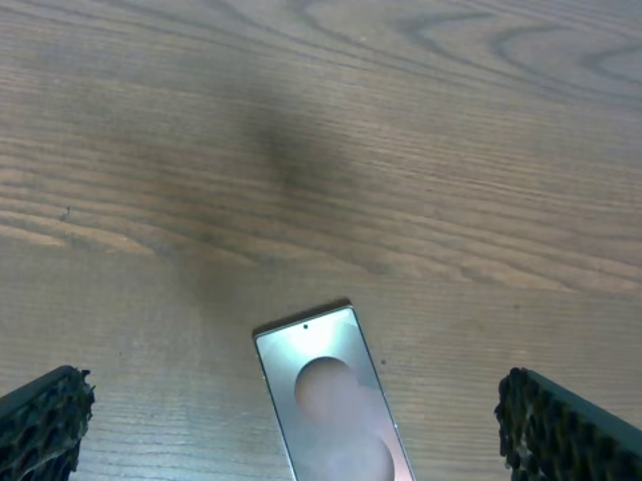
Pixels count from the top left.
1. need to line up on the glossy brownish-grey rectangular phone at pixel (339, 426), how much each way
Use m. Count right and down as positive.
+0.027, +0.168
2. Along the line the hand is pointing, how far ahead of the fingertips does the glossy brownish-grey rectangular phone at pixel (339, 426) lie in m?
0.136
